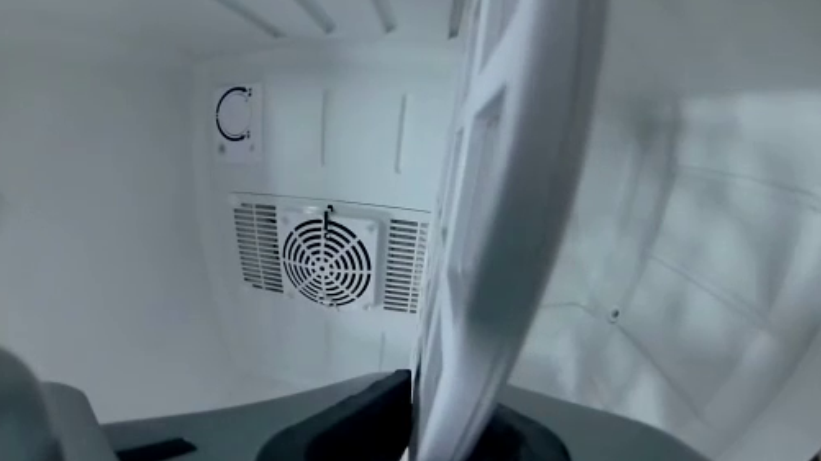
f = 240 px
> Is the breadth of the fan grille @ x=326, y=261 smaller than 0.038 m?
A) Yes B) No
B)
